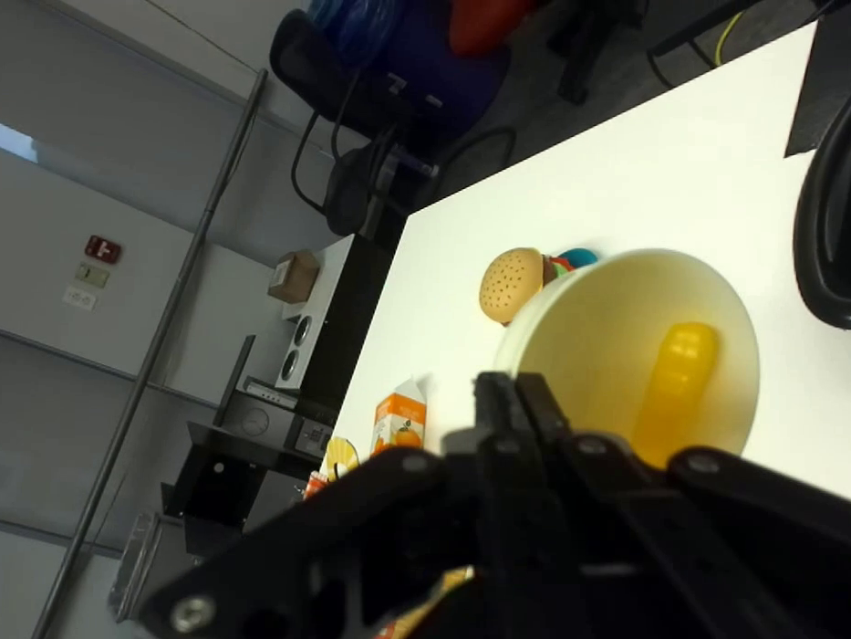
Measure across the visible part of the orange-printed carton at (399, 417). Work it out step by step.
Actual size ≈ 5.2 cm
Opposite edges: (375, 416), (425, 419)
Size in the image = sqrt((425 - 375)^2 + (419 - 416)^2) = 50 px
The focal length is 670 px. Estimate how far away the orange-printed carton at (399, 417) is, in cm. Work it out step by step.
Distance = focal length * actual size / size in the image = 670 * 5.2 / 50 = 69.7 cm
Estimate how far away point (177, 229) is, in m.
2.73
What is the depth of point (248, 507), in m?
2.48
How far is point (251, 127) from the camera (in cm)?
295.2
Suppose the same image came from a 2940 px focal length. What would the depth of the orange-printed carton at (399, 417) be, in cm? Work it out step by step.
Distance = focal length * actual size / size in the image = 2940 * 5.2 / 50 = 305.8 cm
